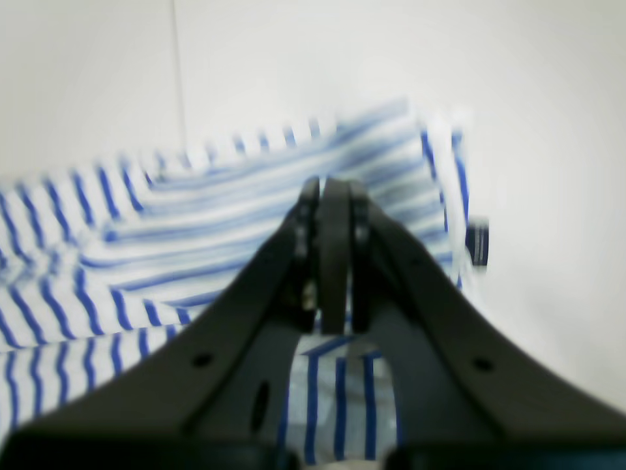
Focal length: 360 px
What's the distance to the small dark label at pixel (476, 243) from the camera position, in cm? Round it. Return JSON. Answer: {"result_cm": 22}
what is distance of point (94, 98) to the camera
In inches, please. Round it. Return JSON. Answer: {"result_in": 11}
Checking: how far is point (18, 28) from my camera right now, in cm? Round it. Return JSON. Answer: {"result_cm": 28}
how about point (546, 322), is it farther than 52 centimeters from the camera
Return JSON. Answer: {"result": false}
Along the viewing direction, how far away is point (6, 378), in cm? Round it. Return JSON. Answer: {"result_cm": 25}
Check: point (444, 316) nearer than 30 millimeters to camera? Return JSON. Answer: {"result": false}
